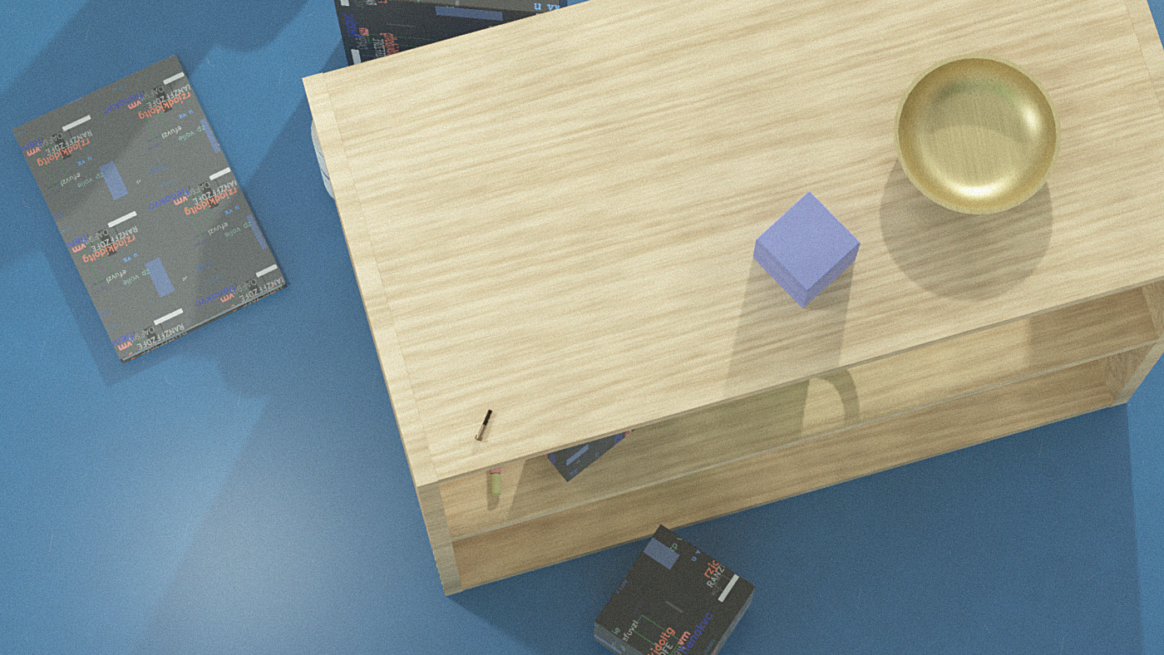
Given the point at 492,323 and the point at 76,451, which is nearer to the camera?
the point at 492,323

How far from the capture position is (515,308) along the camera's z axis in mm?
2128

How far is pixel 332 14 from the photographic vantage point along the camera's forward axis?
2627 millimetres

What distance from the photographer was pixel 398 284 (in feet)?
6.992

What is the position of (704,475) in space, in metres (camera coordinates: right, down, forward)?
(0.090, 0.109, 2.532)

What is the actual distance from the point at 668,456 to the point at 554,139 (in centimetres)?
27.5

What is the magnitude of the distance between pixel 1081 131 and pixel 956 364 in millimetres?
241

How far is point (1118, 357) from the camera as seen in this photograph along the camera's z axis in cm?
247.9

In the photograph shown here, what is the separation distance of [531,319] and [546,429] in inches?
2.74

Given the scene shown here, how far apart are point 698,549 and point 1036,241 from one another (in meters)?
0.419

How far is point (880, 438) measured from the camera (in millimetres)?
2538

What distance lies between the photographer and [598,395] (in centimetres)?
211.5

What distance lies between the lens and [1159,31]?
2.623 metres

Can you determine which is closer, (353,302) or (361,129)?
(361,129)

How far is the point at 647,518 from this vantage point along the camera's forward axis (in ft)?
8.282

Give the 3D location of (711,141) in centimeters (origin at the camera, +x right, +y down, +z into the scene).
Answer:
(8.1, -11.6, 215.2)

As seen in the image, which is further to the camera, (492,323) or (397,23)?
(397,23)
